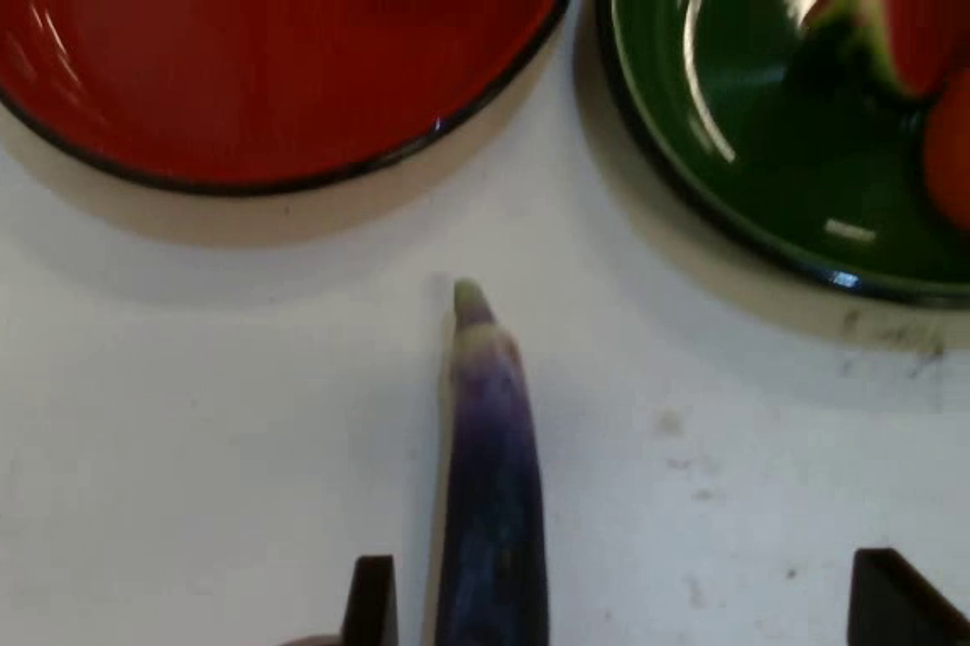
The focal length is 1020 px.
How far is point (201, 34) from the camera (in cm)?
40.9
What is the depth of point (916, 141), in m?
0.369
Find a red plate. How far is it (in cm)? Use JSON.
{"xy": [141, 136], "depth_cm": 39.6}
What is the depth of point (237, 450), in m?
0.363
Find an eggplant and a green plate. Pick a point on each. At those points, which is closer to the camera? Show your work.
Eggplant: pixel (490, 541), depth: about 31.2 cm
Green plate: pixel (734, 171), depth: about 37.1 cm
Depths: 31.2 < 37.1
Closer: eggplant
